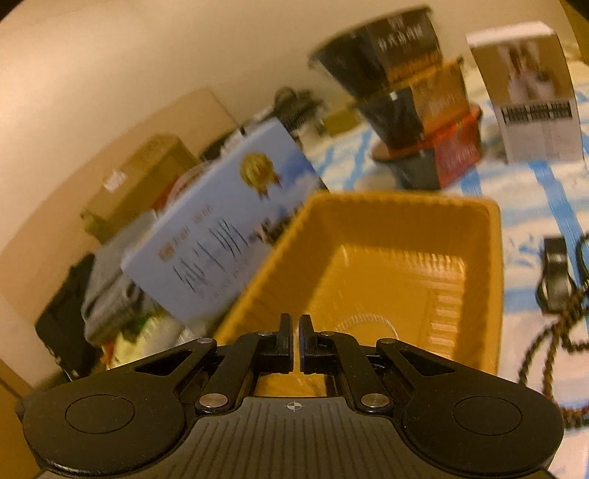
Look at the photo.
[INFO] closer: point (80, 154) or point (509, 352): point (509, 352)
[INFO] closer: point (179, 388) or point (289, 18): point (179, 388)
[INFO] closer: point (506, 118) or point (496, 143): point (506, 118)
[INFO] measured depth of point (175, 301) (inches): 12
